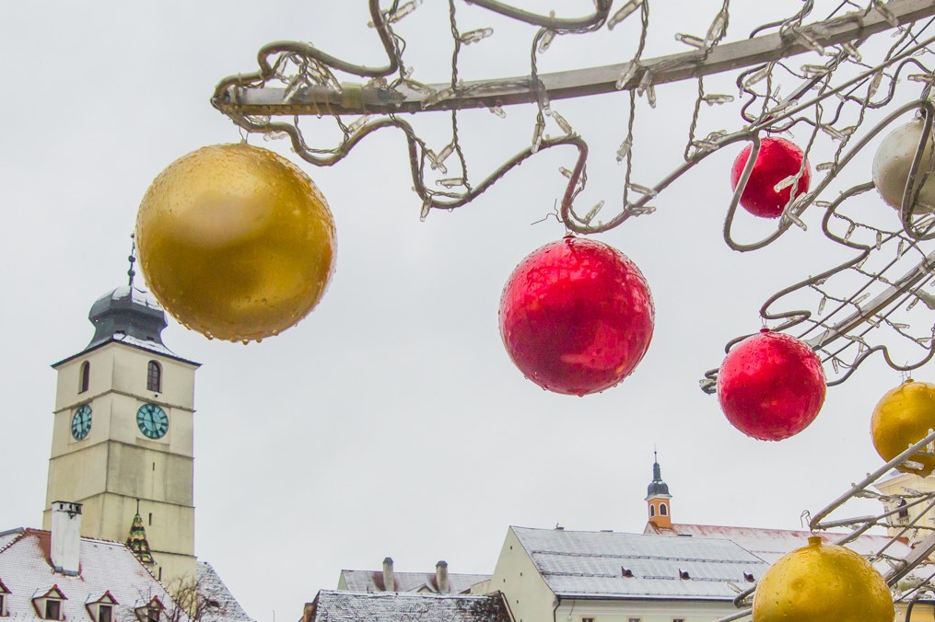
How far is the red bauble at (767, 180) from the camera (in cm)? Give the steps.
Opposite edges: (771, 137), (771, 218)
True size ≈ 23.0 cm
Apparent size = 218 - 137 = 81 px
Focal length ≈ 1020 px
Distance = focal length * true size / apparent size = 1020 * 23.0 / 81 = 289.6 cm
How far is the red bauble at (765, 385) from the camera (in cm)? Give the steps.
Opposite edges: (769, 330), (769, 441)
True size ≈ 29.9 cm
Apparent size = 441 - 330 = 111 px
Distance = focal length * true size / apparent size = 1020 * 29.9 / 111 = 274.8 cm
